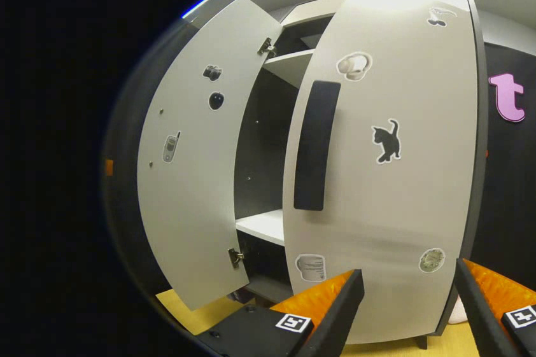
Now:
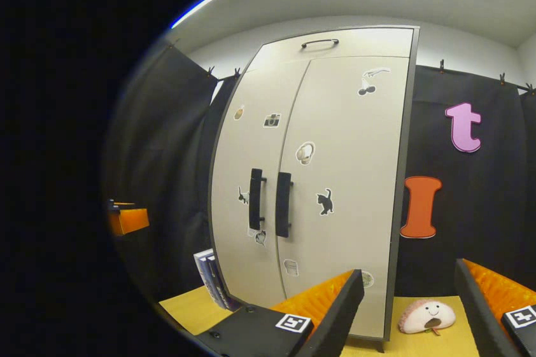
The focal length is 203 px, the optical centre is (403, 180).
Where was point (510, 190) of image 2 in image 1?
out of view
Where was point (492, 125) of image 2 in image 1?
[534, 97]
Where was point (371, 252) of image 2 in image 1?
[446, 219]
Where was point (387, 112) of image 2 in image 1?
[460, 49]
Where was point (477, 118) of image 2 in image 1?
[520, 89]
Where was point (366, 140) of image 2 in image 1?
[441, 73]
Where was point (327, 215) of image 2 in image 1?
[389, 162]
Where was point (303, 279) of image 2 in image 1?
[342, 259]
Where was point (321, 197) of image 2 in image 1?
[380, 132]
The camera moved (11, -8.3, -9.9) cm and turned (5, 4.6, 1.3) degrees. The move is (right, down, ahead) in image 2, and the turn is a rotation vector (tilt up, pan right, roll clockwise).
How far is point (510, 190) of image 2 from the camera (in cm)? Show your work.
Match in image 1: out of view, so can't triangulate
Depth ≈ 93.2 cm
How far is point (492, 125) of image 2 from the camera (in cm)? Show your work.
Match in image 1: (534, 97)
Lens distortion: too large to triangulate
Depth ≈ 97.7 cm
